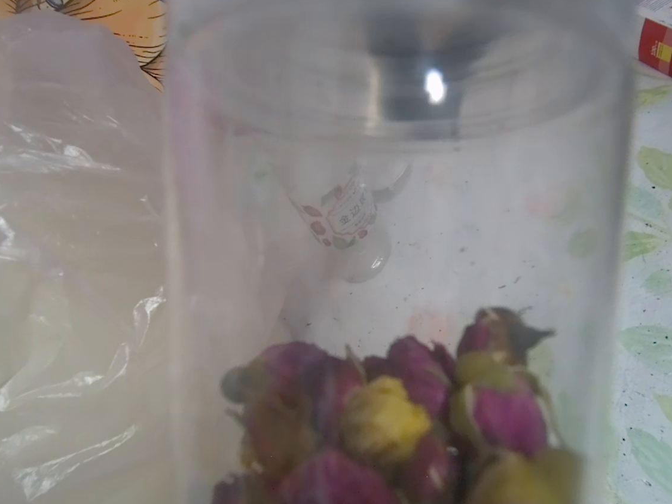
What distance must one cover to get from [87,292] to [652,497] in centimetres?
30.5

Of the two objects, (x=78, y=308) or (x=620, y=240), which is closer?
(x=78, y=308)

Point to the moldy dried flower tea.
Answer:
(381, 463)

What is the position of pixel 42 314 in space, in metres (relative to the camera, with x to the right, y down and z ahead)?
(-0.083, 0.017, 0.125)

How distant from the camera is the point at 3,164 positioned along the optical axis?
13.0cm

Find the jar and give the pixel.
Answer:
(392, 232)

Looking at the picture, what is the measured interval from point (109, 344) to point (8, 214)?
4.3cm

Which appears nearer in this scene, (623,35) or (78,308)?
(78,308)

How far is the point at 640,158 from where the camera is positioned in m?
0.338

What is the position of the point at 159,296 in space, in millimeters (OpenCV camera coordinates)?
(-59, 15, 145)

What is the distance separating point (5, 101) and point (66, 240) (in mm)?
60

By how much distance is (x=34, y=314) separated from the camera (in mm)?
124

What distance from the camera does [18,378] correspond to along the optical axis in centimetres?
12.5

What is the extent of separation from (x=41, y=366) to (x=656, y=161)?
43.3cm

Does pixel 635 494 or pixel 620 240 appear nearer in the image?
pixel 635 494

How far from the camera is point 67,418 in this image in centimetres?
13.4

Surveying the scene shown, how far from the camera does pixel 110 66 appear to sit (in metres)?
0.186

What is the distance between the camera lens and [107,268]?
13.5 cm

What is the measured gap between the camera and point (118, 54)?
196mm
